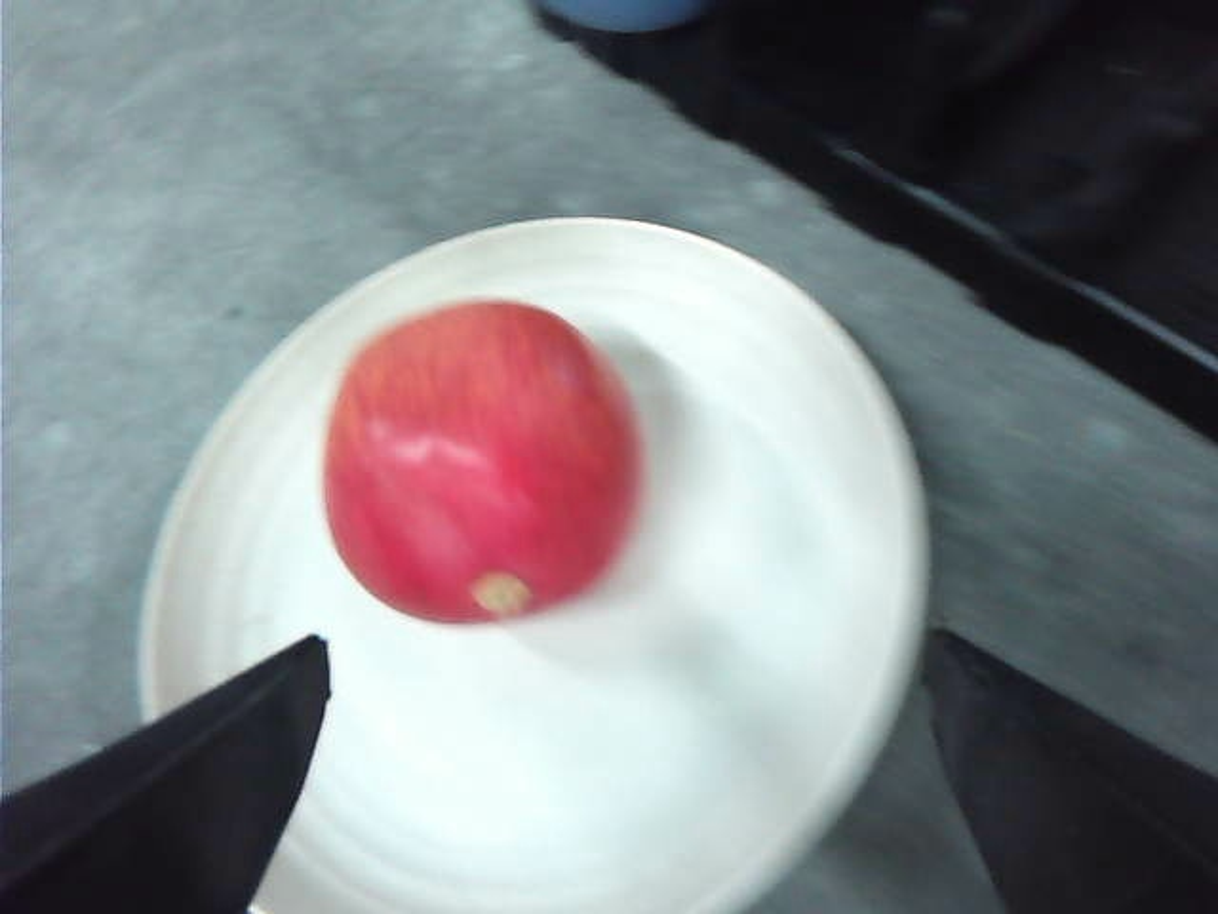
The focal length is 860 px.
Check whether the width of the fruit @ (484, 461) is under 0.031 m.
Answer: no
